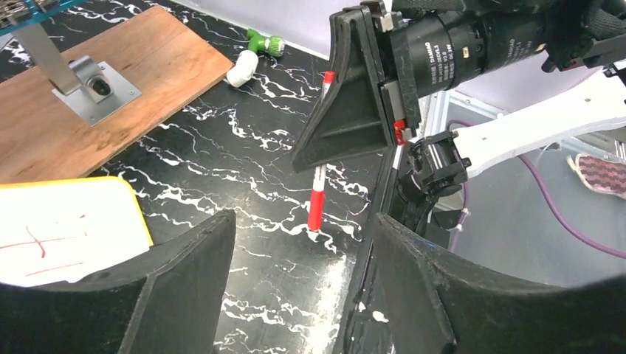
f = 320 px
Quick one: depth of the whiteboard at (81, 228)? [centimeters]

The camera is 39.1 centimeters from the whiteboard at (81, 228).

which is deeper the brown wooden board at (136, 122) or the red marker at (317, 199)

That's the brown wooden board.

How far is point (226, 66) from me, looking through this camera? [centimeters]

61.5 centimeters.

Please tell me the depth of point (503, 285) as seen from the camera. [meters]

Close to 0.067 meters.

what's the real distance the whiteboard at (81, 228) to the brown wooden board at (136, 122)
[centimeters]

Looks like 21.1 centimeters.

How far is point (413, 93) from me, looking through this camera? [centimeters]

That's 21.6 centimeters.

